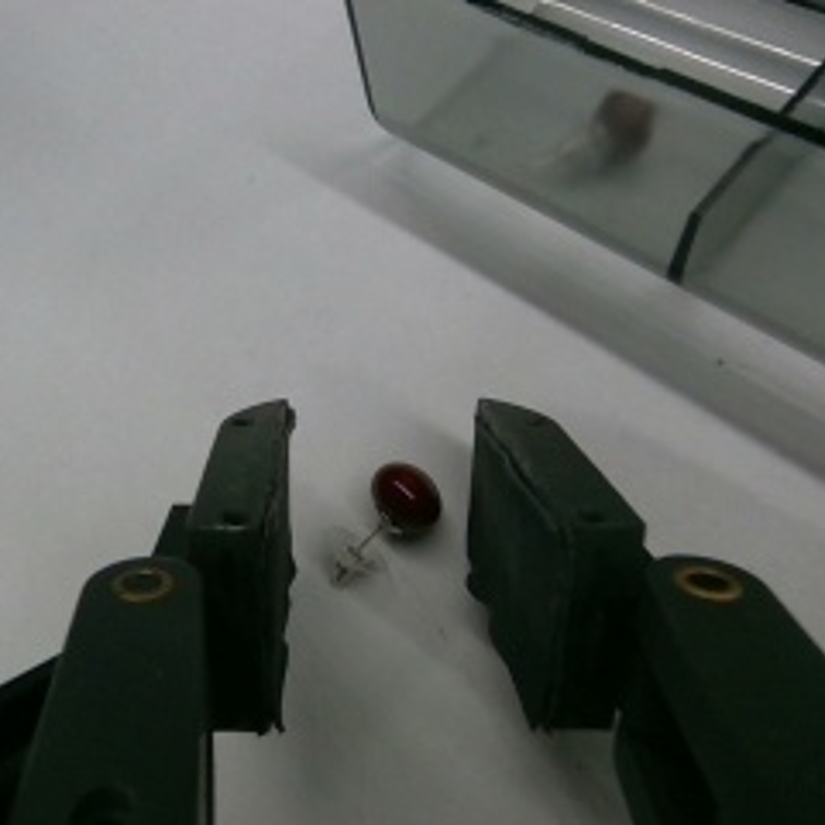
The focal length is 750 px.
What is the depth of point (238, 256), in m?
0.144
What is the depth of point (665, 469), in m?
0.110
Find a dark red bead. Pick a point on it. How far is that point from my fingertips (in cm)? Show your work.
Where the fingertips would meet: at (377, 455), depth ≈ 11.2 cm
Dark red bead: at (403, 489), depth ≈ 10.6 cm
Ahead = object depth - fingertip depth = 10.6 - 11.2 = -0.6 cm
Right of the fingertips ≈ 0.3 cm
Down from the fingertips ≈ 0.5 cm
Total distance = √(ahead² + right² + down²) = √((-0.6)² + 0.3² + 0.5²) = 0.8 cm
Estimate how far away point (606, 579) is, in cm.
6.6
